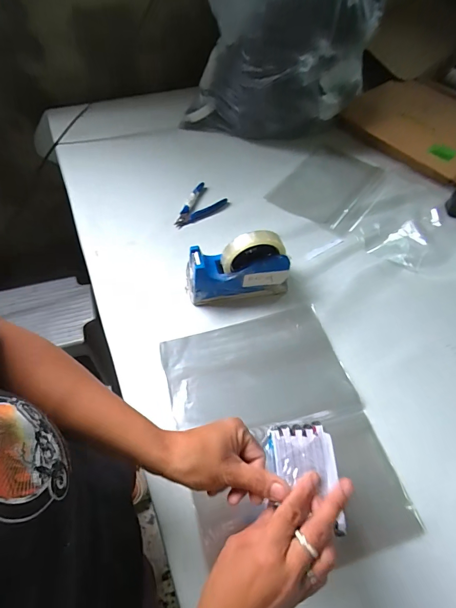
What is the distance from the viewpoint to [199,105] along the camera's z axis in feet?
2.548

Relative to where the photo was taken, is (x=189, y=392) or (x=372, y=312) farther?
(x=372, y=312)

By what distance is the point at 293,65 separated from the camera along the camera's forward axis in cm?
64.3

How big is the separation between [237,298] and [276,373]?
139mm

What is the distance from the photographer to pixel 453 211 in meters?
0.676

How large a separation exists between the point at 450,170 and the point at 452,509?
0.622m

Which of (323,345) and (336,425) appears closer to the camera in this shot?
(336,425)

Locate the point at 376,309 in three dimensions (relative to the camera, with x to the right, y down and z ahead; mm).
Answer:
(251, 10, 576)

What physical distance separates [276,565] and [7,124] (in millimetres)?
1110

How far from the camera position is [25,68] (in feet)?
2.659

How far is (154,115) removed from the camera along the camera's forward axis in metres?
0.789

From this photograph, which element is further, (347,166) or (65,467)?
(347,166)

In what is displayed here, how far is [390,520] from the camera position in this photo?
1.341ft

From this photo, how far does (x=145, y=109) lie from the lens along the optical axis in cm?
79.7

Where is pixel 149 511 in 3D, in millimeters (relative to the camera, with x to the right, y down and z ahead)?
(-254, 670, 1103)

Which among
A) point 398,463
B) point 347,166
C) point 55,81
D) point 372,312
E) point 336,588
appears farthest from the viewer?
point 55,81

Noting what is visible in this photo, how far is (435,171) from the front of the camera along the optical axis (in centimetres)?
71.9

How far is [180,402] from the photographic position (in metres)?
0.469

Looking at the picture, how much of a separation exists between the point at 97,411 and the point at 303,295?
0.373 metres

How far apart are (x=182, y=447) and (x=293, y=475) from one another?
106 millimetres

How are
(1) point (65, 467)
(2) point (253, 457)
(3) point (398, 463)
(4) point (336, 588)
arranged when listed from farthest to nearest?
1. (3) point (398, 463)
2. (4) point (336, 588)
3. (2) point (253, 457)
4. (1) point (65, 467)

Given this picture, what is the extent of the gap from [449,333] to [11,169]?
116.6 cm

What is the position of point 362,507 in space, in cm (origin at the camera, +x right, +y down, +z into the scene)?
(16.4, 24.8, 41.6)
